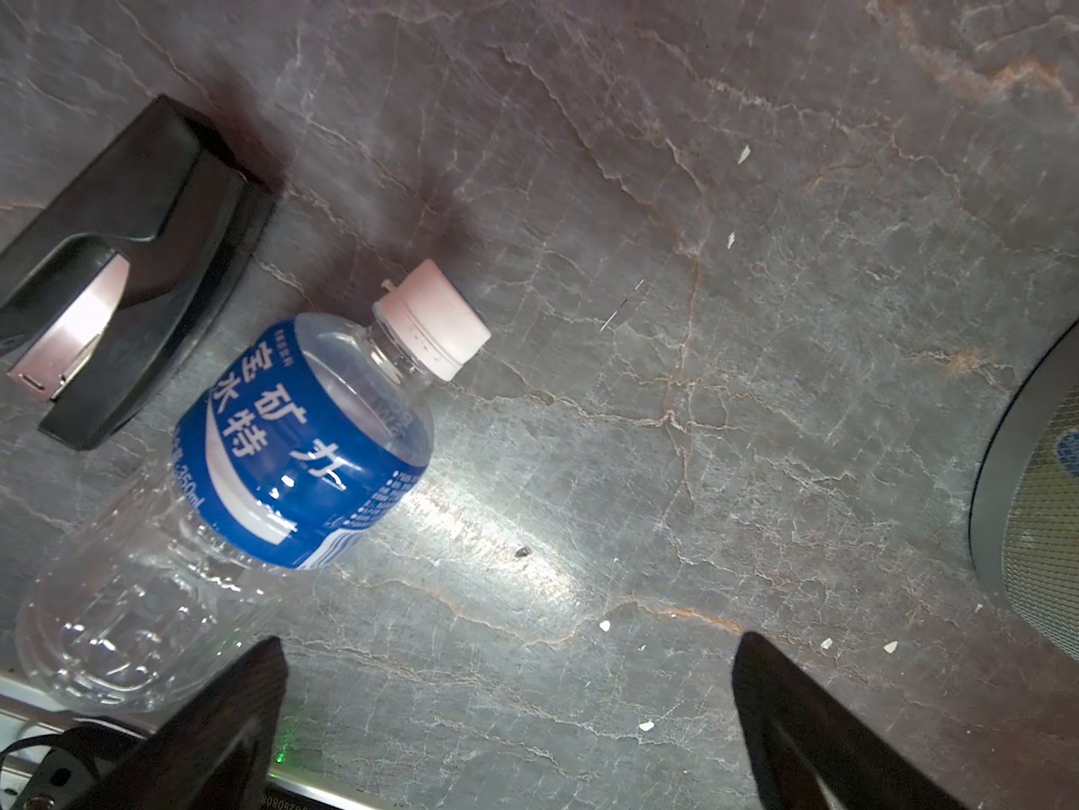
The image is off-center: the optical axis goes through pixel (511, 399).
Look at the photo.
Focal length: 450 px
position of the white-capped plastic bottle wrt camera, x forward, y right, z down, units cm? (11.6, -5.3, 1.1)
Report x, y, z in cm for the black stapler, relative to the camera, with axes x forward, y right, z down. (13.3, -11.6, -3.3)
